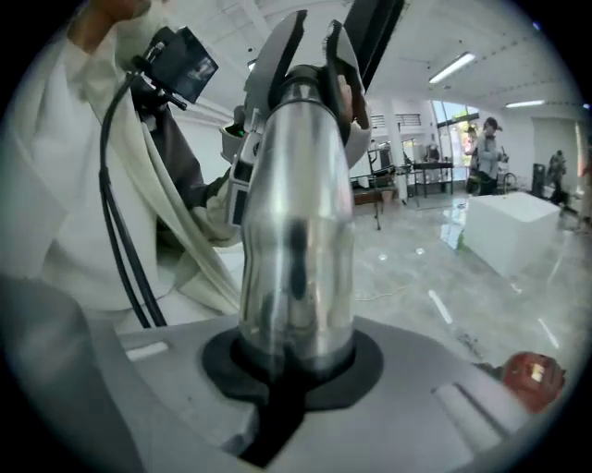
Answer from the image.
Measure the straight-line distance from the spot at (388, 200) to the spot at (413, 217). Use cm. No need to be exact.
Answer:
133 centimeters.
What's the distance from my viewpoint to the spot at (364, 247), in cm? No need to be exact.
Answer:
171 centimeters.
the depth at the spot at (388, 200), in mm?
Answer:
3154 millimeters.
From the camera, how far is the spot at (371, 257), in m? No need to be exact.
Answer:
1.49 meters.
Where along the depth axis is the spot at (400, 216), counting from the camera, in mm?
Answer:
2195 millimeters.
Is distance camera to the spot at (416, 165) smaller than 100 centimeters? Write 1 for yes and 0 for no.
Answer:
0
